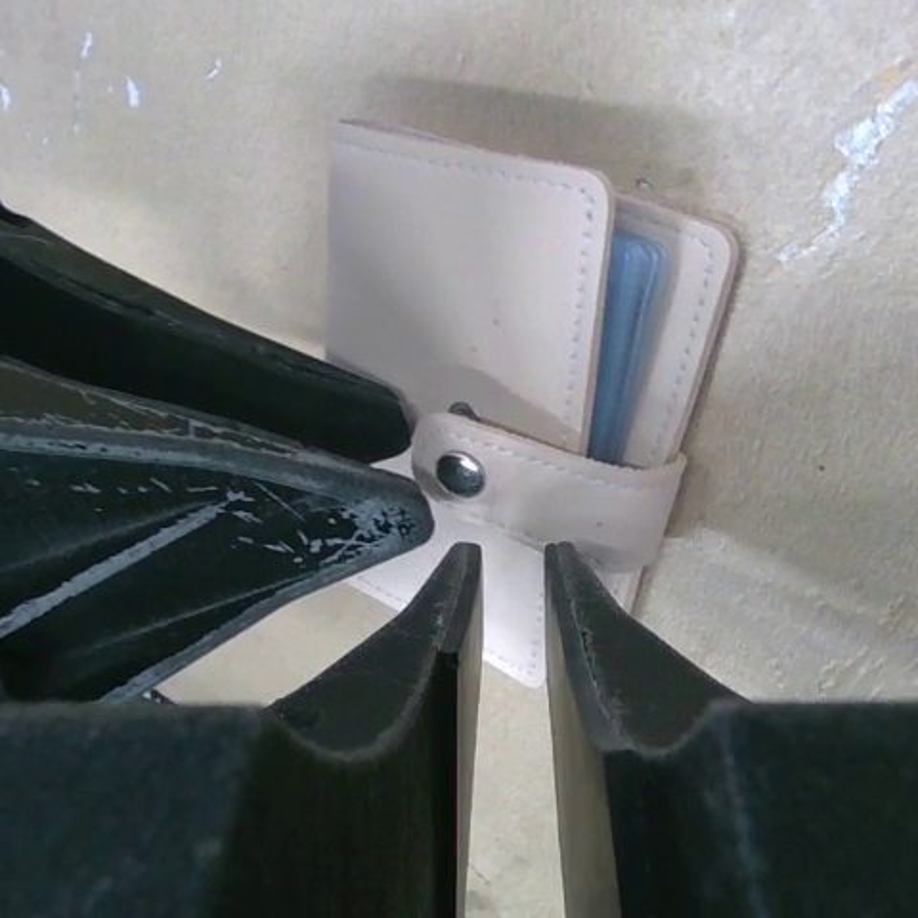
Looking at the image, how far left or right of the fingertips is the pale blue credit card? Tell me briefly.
About 0.021 m right, I think.
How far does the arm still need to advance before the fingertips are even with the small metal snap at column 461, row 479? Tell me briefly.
Roughly 0.016 m ahead of the tips.
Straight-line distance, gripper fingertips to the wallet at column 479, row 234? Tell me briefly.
About 0.057 m.
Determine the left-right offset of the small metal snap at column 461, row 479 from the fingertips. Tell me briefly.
I'd say 0.009 m left.
